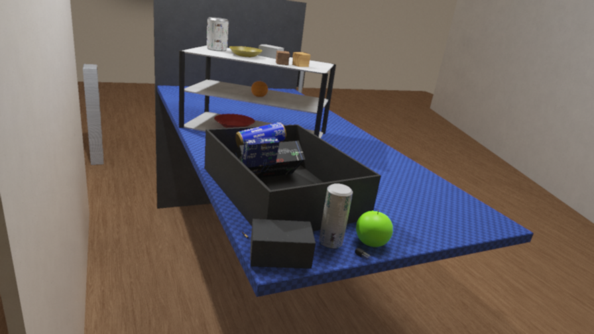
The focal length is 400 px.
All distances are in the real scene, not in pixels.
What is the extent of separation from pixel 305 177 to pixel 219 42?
626 mm

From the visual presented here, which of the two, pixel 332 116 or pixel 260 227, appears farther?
pixel 332 116

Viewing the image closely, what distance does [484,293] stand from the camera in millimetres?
1927

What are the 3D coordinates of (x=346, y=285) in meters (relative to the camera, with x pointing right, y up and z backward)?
(0.228, -0.549, -1.859)

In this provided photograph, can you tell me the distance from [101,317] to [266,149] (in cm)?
102.8

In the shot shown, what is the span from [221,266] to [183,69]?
940 millimetres

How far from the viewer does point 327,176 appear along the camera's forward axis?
1151mm

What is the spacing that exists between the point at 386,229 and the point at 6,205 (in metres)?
0.663

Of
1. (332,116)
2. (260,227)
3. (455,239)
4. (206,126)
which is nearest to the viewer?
(260,227)

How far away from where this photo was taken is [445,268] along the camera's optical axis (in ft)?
6.847

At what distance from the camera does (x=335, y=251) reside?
2.824 feet

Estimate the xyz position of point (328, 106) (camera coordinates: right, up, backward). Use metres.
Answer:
(0.122, 0.236, -1.567)

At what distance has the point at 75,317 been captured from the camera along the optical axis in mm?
1216

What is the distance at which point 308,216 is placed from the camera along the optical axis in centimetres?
89.8

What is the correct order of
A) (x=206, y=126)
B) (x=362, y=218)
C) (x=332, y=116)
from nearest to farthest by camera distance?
1. (x=362, y=218)
2. (x=206, y=126)
3. (x=332, y=116)

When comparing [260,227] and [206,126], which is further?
[206,126]

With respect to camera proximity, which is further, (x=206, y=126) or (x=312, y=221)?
(x=206, y=126)

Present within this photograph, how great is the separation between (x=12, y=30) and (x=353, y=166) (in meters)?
0.751

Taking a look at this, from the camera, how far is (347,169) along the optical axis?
1.071 metres

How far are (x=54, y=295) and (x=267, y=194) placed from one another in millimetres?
494

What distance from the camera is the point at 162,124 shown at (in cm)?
210.8

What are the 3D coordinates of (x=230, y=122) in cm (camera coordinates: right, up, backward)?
(-26.1, 17.5, -157.8)

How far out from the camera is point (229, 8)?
2.012 meters
